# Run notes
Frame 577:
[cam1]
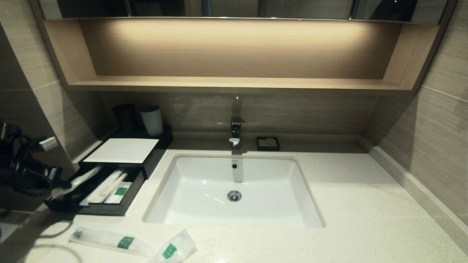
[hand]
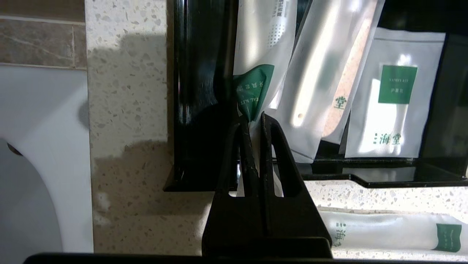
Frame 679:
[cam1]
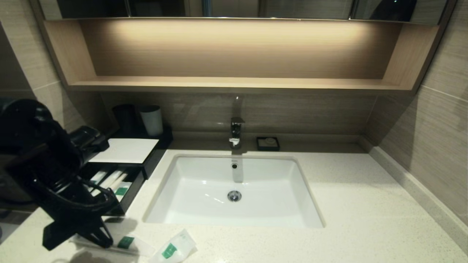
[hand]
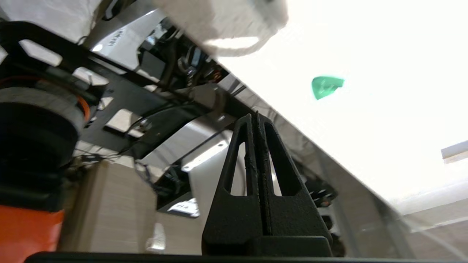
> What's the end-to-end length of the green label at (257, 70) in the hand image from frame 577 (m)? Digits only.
0.031
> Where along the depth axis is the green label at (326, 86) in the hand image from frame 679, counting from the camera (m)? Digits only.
0.230
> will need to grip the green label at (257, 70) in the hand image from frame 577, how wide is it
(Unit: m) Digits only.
0.020
